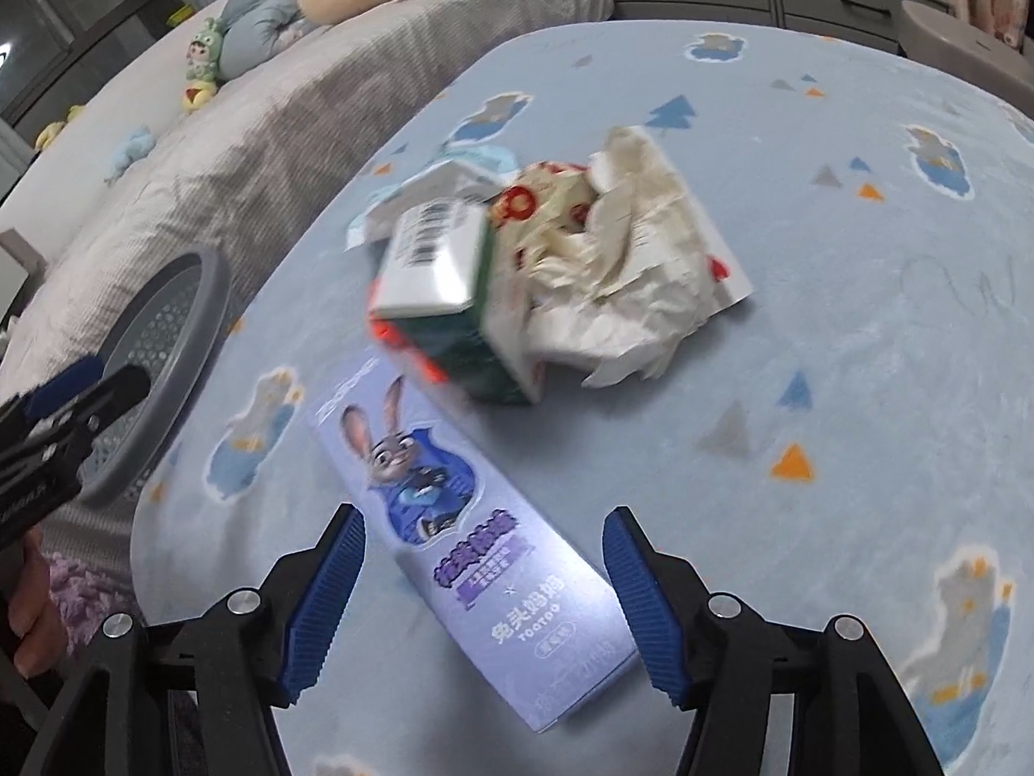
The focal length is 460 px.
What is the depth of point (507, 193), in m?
0.194
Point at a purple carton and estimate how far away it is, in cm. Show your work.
Location: (461, 547)
Opposite edges: (413, 583), (515, 488)
Apparent size = √((515 − 413)² + (583 − 488)²) = 139 px
Real size ≈ 4.2 cm
Depth = focal length × real size ÷ apparent size = 460 × 4.2 ÷ 139 = 13.9 cm
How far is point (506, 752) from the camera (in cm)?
12.0
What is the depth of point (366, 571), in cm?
17.2
